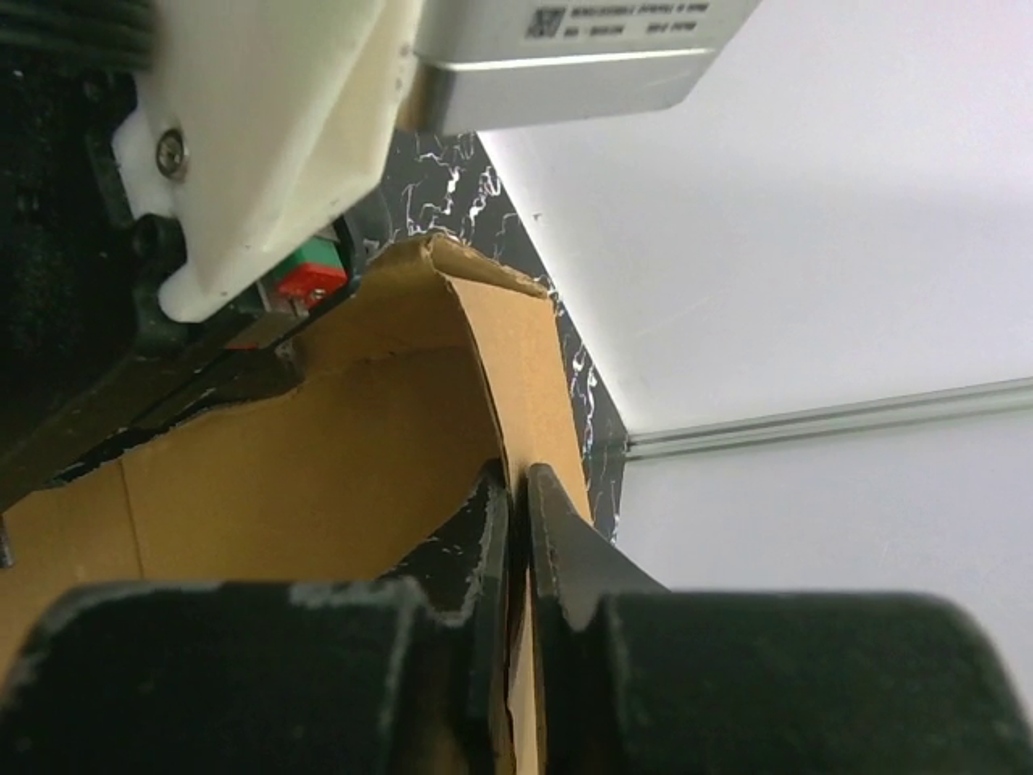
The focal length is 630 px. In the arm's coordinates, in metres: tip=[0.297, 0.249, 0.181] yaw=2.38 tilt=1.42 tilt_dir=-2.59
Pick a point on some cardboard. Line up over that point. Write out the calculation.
Cardboard: at (313, 483)
Going straight down, the gripper lands at: (309, 510)
Offset right in the picture ≈ 0.000 m
Offset up in the picture ≈ 0.007 m
Picture right, in the arm's axes = (cos(yaw), sin(yaw)) = (cos(2.38), sin(2.38)) = (-0.724, 0.690)
Picture up, in the arm's axes = (-sin(yaw), cos(yaw)) = (-0.690, -0.724)
Move = offset right × picture right + offset up × picture up = 0.000 × (-0.724, 0.690) + 0.007 × (-0.690, -0.724) = (-0.005, -0.005) m
Goal = tip + move = (0.297, 0.249) + (-0.005, -0.005) = (0.292, 0.244) m
Distance to move = √((-0.005)² + (-0.005)²) = 0.007 m
Lined up already (within 0.02 m)? 0.007 < 0.02, so yes
